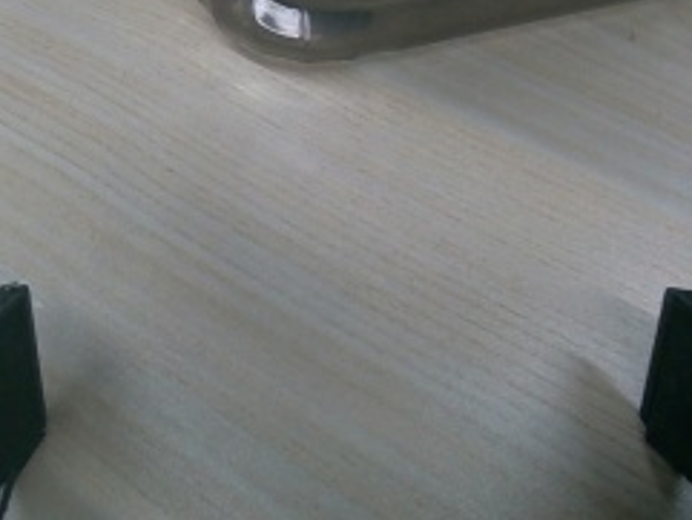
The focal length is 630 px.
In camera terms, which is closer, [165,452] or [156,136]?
[165,452]

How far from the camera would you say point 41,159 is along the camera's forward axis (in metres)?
0.114

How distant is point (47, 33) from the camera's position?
129 mm

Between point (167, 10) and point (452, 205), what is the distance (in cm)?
7.6

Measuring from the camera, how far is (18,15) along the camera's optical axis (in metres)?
0.131

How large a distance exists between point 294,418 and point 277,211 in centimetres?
3.8

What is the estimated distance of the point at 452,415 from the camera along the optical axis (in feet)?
0.324

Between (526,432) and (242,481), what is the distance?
0.145ft

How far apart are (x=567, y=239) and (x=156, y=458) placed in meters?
0.079

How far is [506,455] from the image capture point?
97 millimetres

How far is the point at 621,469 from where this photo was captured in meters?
0.097

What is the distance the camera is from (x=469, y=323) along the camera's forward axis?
10.6cm

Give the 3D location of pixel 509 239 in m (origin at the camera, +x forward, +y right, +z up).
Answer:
(0.115, 0.029, 0.004)

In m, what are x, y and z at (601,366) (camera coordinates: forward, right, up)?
(0.105, 0.041, -0.017)

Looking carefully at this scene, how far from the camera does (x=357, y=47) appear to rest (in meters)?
0.132

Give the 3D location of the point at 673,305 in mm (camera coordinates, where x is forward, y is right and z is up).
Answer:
(81, 40, -6)

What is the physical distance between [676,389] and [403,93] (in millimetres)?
75

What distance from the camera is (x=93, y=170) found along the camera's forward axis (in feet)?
0.374

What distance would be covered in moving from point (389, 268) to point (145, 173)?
1.92 inches

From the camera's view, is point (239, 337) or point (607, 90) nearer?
point (239, 337)

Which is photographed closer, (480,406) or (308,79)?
(480,406)
